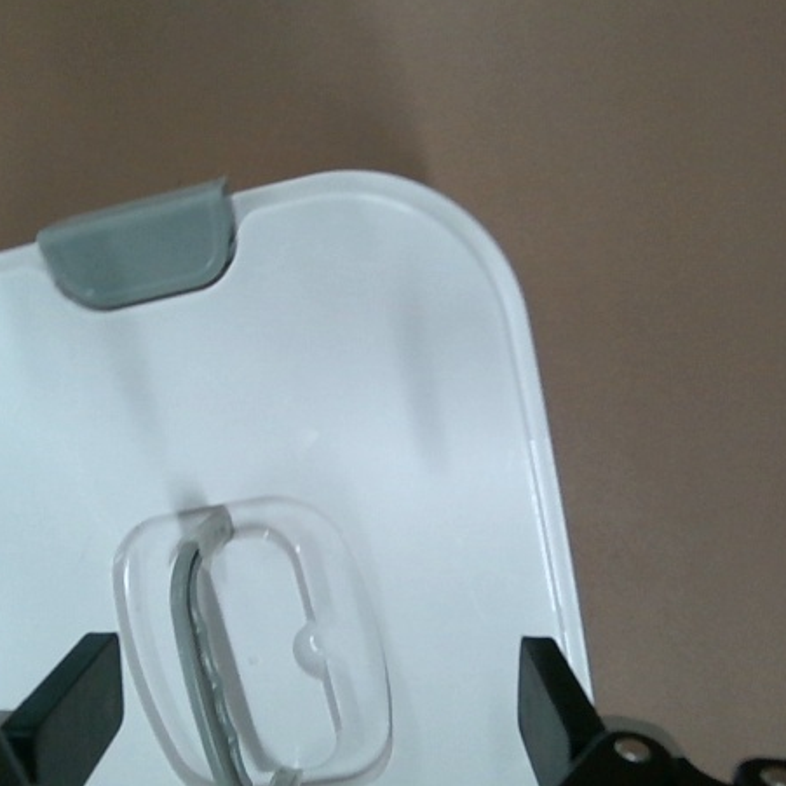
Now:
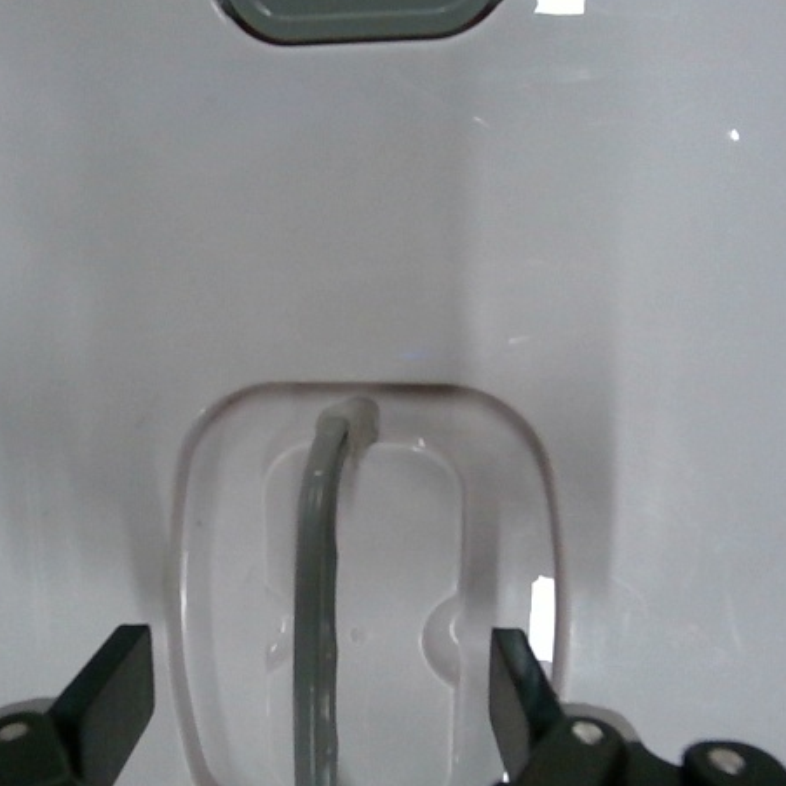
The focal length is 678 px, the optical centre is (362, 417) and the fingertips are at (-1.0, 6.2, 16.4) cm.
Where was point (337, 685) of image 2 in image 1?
[245, 694]
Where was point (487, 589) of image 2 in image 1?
[327, 617]
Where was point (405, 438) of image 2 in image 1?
[251, 533]
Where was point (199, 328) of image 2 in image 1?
[106, 490]
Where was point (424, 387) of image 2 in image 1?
[254, 501]
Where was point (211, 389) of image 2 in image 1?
[124, 525]
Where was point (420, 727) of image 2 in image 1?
[308, 711]
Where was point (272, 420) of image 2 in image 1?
[167, 536]
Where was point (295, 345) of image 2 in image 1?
[168, 490]
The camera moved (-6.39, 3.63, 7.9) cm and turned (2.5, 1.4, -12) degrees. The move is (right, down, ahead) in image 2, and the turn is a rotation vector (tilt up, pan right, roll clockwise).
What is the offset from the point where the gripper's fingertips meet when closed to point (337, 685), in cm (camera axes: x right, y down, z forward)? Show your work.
Same point in image 1: (245, 694)
Lens distortion: small
Without the rotation = (245, 694) rotated by (-2.5, -1.4, 12) degrees = (166, 697)
Parallax in x = 166 - 337 = -171 px
Pixels from centre = 166 - 362 = -196 px
Depth = (focal length · move right - pixels from centre · move ahead) / parallax = (678 · (-6.39) - (-196) · 7.9) / (-171) = (-4332.42 - (-1548.4)) / (-171) = -2784.02 / (-171) = 16.3 cm
Right of the camera = (x - centre x) · depth / focal length = (337 - 362) · 16.3 / 678 = -0.6 cm
Down from the camera = (y - centre y) · depth / focal length = (685 - 417) · 16.3 / 678 = 6.4 cm
From the fingertips = (right, down, depth) - fingertips = (-0.6, 6.4, 16.3) - (-1.0, 6.2, 16.4) = (0.4, 0.2, -0.1) cm
Between the fingers? yes
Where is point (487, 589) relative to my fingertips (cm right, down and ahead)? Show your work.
Same point in image 1: (327, 617)
Lens distortion: small
Without the rotation = (327, 617) rotated by (-2.5, -1.4, 12) degrees = (265, 636)
Parallax in x = 265 - 487 = -222 px
Pixels from centre = 265 - 362 = -97 px
Depth = (focal length · move right - pixels from centre · move ahead) / parallax = (678 · (-6.39) - (-97) · 7.9) / (-222) = (-4332.42 - (-766.3)) / (-222) = -3566.12 / (-222) = 16.1 cm
Right of the camera = (x - centre x) · depth / focal length = (487 - 362) · 16.1 / 678 = 3.0 cm
Down from the camera = (y - centre y) · depth / focal length = (589 - 417) · 16.1 / 678 = 4.1 cm
From the fingertips = (right, down, depth) - fingertips = (3.0, 4.1, 16.1) - (-1.0, 6.2, 16.4) = (4.0, -2.1, -0.3) cm
Between the fingers? no
